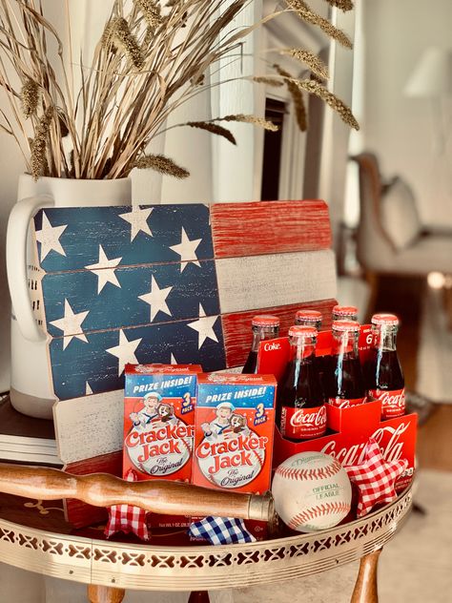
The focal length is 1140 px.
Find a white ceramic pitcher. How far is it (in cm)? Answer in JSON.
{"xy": [30, 280], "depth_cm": 115.9}
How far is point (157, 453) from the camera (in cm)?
108.5
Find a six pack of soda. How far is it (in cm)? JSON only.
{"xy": [341, 392], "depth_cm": 116.8}
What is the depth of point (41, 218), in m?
1.103
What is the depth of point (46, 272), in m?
1.106
